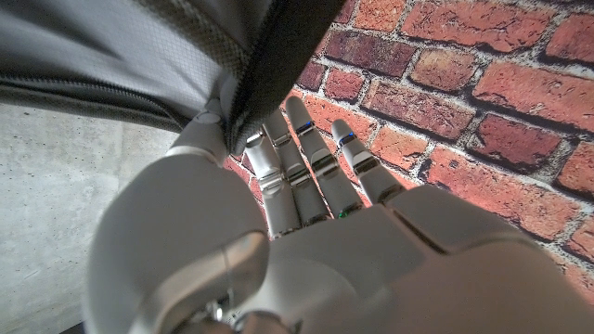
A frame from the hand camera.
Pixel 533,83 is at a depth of 29 cm.
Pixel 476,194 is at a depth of 33 cm.
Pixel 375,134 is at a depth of 42 cm.
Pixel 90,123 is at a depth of 73 cm.
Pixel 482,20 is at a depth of 32 cm.
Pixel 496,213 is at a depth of 31 cm.
